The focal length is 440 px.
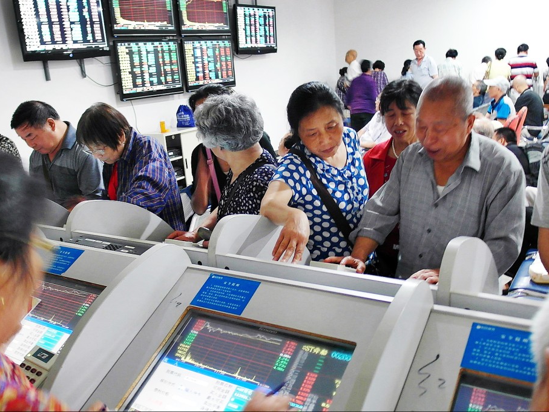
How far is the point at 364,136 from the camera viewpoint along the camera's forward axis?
5.54 m

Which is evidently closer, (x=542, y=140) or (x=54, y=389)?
(x=54, y=389)

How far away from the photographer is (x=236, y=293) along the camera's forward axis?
1092mm

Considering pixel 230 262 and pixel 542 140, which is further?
pixel 542 140

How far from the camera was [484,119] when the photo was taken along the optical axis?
3326 mm

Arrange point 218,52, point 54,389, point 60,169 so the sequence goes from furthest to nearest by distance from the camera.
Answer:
1. point 218,52
2. point 60,169
3. point 54,389

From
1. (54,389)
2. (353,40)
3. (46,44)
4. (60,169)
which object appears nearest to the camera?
(54,389)

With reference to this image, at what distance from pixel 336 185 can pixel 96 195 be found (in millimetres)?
1540

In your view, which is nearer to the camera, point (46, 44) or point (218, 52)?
point (46, 44)

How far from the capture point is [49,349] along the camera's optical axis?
3.73 ft

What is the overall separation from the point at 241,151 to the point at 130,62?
12.0 ft

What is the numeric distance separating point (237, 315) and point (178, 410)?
238mm

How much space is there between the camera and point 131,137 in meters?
2.26

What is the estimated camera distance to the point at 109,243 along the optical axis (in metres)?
1.48

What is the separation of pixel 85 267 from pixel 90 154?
1451mm

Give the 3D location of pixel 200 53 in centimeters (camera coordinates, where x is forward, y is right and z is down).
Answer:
(598, -101, -206)

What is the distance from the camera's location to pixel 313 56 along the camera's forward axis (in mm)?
9045

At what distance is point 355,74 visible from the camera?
28.9ft

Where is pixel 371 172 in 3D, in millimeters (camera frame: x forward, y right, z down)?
(2070, 449, -156)

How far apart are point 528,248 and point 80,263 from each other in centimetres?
214

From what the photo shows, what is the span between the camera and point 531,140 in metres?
5.31

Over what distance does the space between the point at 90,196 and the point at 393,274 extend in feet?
5.78

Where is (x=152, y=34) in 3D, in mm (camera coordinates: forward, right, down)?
(5286, -1454, -2043)
